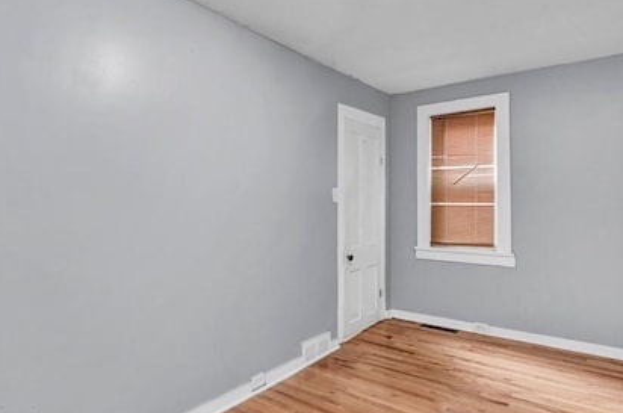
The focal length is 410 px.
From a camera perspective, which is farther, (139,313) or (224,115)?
(224,115)

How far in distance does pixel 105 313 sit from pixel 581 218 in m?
3.84

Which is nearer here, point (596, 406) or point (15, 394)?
point (15, 394)

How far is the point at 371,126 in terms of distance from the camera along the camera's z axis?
4354mm

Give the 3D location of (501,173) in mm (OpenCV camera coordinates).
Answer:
(1749, -316, 4158)

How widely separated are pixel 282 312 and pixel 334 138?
1585mm

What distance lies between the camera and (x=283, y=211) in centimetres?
311

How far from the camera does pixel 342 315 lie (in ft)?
12.5

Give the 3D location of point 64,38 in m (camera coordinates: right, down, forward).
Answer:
(-1.13, -0.77, 1.75)

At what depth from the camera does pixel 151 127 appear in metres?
2.15

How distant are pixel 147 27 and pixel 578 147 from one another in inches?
142

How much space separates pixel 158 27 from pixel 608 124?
3.65 m

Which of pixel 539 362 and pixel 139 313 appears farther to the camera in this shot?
pixel 539 362

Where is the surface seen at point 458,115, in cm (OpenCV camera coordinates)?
(148, -93, 447)

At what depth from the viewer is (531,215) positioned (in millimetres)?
4056

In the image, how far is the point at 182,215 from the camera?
2.32 meters

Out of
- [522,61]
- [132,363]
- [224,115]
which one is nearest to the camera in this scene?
[132,363]

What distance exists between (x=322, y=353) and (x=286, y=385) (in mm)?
611

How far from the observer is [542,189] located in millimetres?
4002

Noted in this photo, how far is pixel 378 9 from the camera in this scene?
2638 mm

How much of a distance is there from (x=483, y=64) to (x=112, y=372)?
3.69 meters

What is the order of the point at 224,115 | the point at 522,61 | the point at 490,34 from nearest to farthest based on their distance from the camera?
1. the point at 224,115
2. the point at 490,34
3. the point at 522,61

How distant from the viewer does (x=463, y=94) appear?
4352 mm
